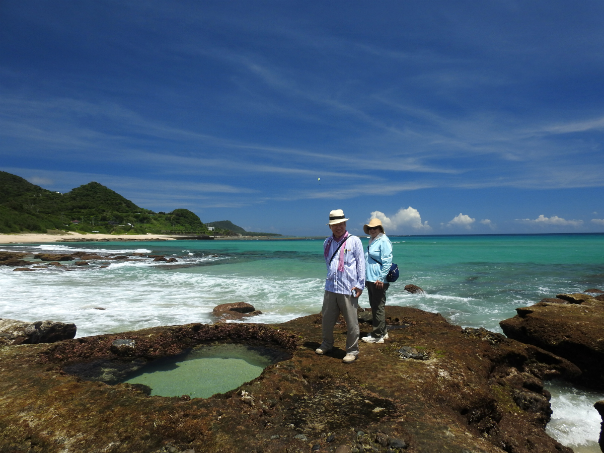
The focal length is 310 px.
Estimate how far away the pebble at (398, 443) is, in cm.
289.8
